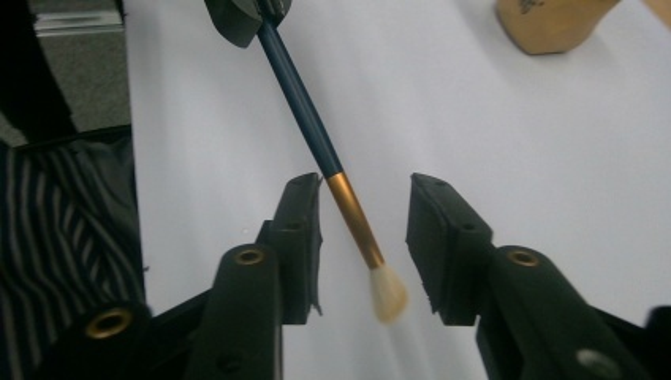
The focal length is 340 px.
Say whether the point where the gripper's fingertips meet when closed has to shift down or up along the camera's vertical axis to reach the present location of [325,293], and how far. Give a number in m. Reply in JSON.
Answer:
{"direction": "down", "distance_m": 0.048}

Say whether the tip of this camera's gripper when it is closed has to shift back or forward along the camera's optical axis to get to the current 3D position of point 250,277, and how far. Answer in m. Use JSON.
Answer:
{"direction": "back", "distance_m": 0.044}

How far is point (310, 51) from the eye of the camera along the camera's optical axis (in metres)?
0.26

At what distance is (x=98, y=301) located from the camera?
0.27 metres

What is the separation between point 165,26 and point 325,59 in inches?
4.81

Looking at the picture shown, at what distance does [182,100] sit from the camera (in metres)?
0.23

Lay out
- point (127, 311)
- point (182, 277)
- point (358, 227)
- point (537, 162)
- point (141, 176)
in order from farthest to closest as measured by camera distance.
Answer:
point (537, 162) → point (141, 176) → point (182, 277) → point (358, 227) → point (127, 311)

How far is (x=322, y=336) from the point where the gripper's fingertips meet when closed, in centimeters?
9.6

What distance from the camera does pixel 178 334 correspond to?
0.214ft

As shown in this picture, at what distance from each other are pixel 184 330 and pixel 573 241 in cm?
24.3

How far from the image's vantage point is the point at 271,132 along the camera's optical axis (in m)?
0.23

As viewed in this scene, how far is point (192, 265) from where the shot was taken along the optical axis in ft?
0.61

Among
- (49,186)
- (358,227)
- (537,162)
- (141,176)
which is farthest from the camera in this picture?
(49,186)

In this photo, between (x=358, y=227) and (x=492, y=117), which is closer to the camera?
(x=358, y=227)

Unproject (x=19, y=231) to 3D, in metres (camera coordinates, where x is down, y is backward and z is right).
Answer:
(0.031, -0.259, -0.238)

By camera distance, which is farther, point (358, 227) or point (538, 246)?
point (538, 246)

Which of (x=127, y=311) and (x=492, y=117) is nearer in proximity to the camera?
(x=127, y=311)

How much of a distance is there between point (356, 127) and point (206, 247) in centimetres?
12.5

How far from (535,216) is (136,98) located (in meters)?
0.28

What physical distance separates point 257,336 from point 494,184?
0.716 ft

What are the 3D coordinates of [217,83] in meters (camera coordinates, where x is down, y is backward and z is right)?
(-0.075, -0.239, -0.081)

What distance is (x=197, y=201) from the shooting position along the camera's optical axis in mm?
201

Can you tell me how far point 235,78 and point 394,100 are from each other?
11.6 centimetres

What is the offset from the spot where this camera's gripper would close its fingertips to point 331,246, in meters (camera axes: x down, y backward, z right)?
(0.024, -0.087, -0.010)

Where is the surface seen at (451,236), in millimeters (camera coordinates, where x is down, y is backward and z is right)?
(10, -78, 27)

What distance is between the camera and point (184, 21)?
10.24 inches

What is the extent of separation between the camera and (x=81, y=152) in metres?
0.33
